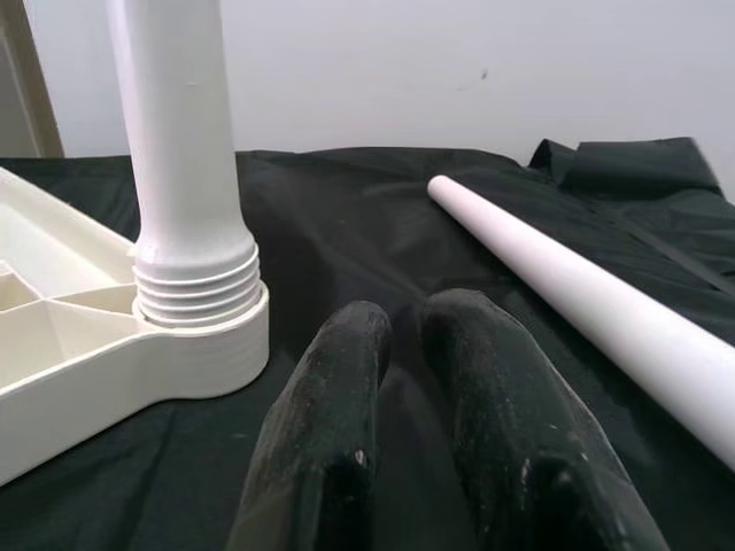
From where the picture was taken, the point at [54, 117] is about 499 mm away.
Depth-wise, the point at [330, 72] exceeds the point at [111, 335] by 330 mm.
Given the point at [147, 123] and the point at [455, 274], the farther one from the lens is the point at [455, 274].
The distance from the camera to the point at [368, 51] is 503 mm.
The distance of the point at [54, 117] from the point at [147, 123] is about 468 mm.
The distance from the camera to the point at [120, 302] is 201 mm.
